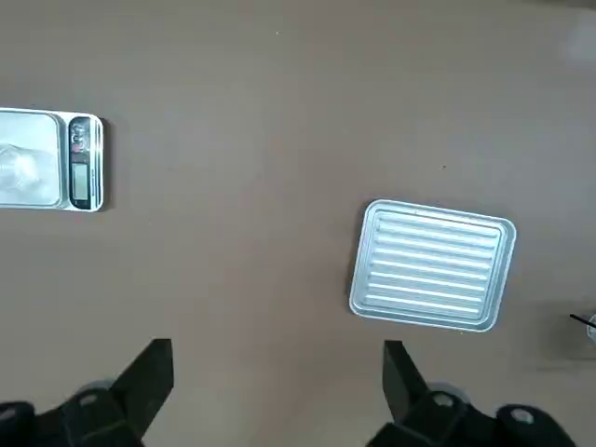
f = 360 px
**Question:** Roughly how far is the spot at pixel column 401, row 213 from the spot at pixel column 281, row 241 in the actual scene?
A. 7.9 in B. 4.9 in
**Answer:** A.

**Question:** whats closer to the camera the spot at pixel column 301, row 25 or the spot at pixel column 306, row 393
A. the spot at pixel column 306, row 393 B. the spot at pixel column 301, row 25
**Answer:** B.

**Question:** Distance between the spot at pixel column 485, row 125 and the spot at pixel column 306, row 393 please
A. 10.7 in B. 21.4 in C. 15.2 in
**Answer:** B.

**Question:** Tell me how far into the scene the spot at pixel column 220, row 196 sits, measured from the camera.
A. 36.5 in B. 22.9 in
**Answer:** B.

